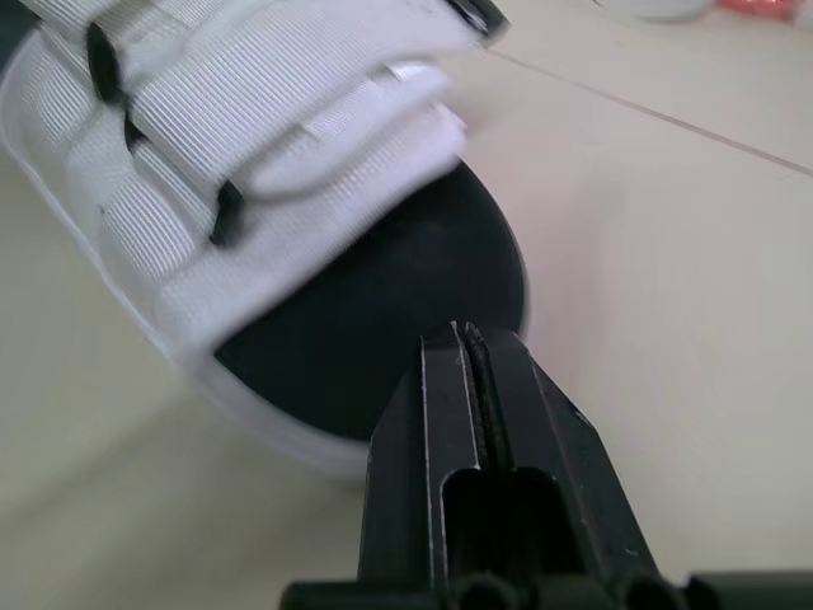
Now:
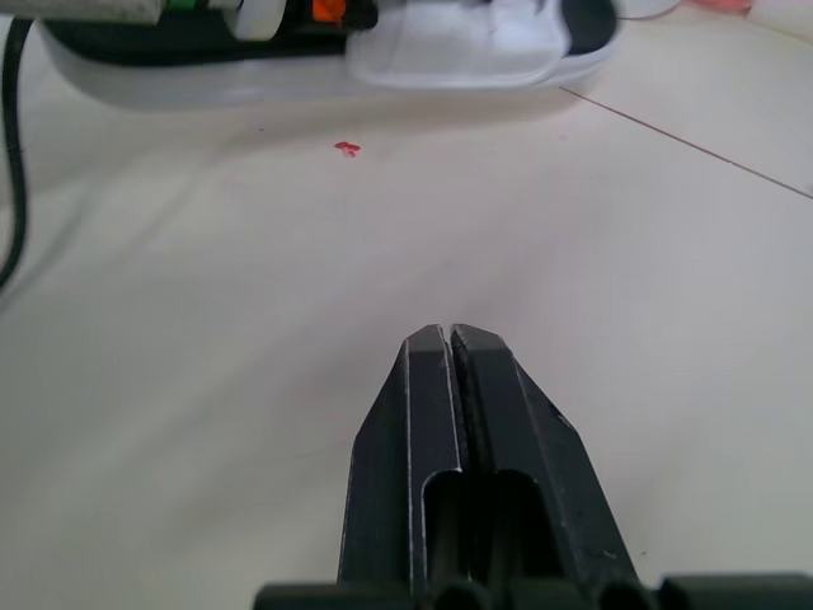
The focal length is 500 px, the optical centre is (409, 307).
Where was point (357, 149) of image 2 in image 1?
hidden
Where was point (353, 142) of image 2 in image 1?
hidden
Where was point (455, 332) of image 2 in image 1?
on the gripper
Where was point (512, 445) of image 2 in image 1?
on the gripper
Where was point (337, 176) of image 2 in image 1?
hidden
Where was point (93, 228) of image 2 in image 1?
out of view
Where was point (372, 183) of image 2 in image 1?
hidden
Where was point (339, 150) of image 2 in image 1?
hidden
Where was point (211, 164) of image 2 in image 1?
hidden
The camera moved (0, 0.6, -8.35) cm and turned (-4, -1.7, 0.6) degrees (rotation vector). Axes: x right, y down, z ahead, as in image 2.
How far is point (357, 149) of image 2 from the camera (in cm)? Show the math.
Match in image 1: hidden, so can't triangulate
Estimated depth ≈ 24.8 cm
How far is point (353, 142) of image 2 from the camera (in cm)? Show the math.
Match in image 1: hidden, so can't triangulate
Estimated depth ≈ 25.0 cm
